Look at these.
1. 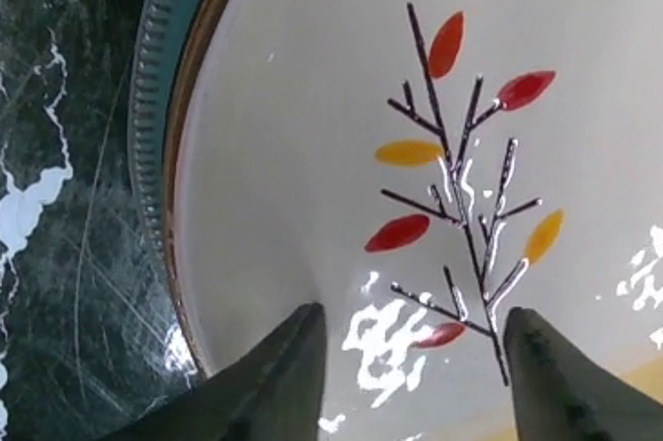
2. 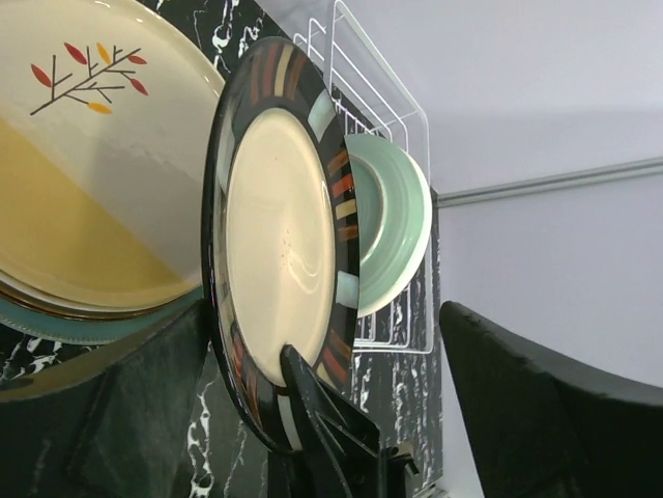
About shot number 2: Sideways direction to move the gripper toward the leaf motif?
Left

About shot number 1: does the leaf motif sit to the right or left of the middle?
Right

